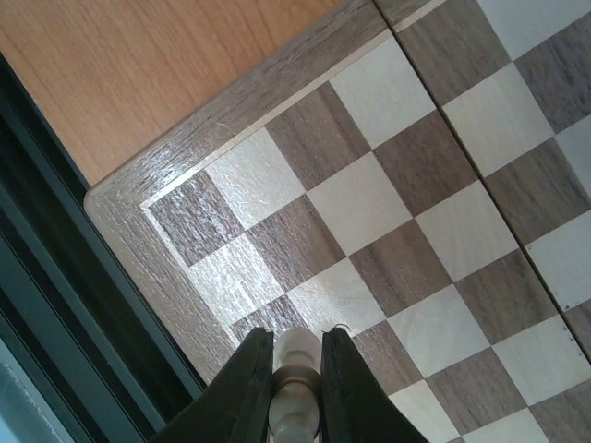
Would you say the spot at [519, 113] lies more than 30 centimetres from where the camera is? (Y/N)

N

